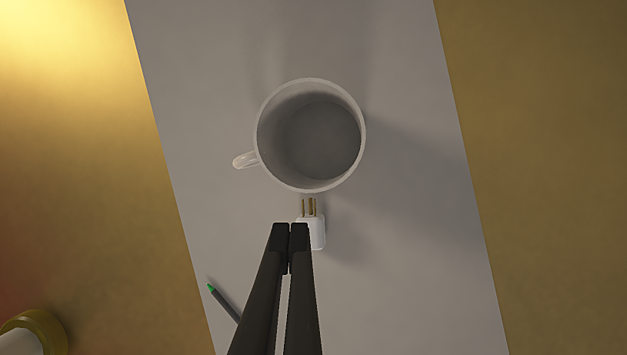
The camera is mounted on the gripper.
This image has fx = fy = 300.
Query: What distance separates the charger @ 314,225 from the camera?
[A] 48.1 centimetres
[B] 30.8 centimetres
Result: [B] 30.8 centimetres
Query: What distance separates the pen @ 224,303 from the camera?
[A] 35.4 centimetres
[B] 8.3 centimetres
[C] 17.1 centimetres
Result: [A] 35.4 centimetres
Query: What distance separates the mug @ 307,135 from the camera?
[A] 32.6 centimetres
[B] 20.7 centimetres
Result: [A] 32.6 centimetres
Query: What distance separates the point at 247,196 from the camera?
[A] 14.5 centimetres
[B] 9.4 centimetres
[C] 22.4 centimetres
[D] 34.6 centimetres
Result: [D] 34.6 centimetres
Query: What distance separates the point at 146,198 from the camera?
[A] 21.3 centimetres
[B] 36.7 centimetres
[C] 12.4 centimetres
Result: [B] 36.7 centimetres
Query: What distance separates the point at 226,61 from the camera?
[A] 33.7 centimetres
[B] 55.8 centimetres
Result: [A] 33.7 centimetres
